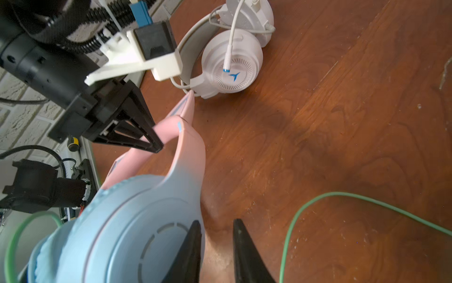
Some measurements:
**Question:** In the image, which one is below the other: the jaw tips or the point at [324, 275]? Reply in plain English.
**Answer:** The point at [324, 275] appears below the jaw tips in the image.

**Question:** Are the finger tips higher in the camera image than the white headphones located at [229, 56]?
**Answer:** No.

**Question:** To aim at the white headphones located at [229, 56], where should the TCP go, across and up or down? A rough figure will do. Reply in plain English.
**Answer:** For the TCP to aim directly at the white headphones located at [229, 56], the required in-plane correction is 1 inch to the right and 3 inches up.

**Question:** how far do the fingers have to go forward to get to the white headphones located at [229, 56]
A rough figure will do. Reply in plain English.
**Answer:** Ignoring sideways offset, the white headphones located at [229, 56] are ahead of the fingertips along the tool axis by 6 inches.

